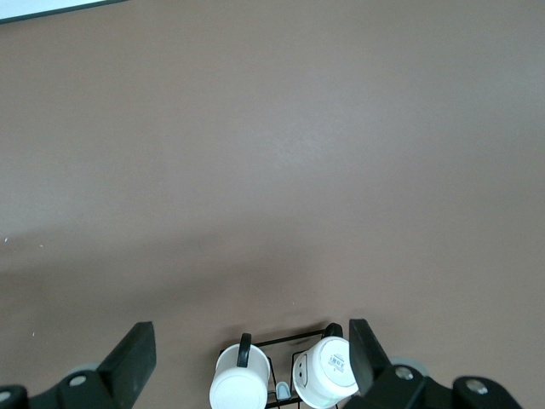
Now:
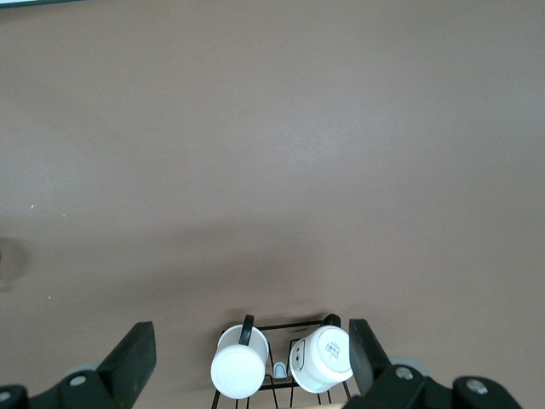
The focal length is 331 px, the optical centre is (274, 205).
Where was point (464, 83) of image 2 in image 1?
[447, 69]
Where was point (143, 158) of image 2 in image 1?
[119, 178]
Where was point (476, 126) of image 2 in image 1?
[464, 113]
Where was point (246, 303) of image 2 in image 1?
[243, 318]
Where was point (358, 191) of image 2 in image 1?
[348, 191]
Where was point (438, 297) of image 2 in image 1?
[442, 294]
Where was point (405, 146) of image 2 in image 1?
[393, 140]
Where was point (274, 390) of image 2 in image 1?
[279, 407]
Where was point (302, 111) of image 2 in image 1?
[282, 113]
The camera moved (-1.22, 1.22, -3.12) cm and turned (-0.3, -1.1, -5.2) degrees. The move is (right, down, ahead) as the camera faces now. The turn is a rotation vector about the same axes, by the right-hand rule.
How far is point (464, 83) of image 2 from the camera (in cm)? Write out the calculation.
Match in image 1: (447, 69)
Lens distortion: small
With the camera's turn undone = (447, 69) rotated by (0.3, 1.1, 5.2) degrees = (467, 82)
Shift in x = 467 - 464 = 3 px, too small to triangulate
Depth by eye ≈ 60.8 cm
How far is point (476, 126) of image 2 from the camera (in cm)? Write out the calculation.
Match in image 1: (464, 113)
Lens distortion: small
With the camera's turn undone = (464, 113) rotated by (0.3, 1.1, 5.2) degrees = (481, 128)
Shift in x = 481 - 476 = 5 px, too small to triangulate
Depth by eye ≈ 61.7 cm
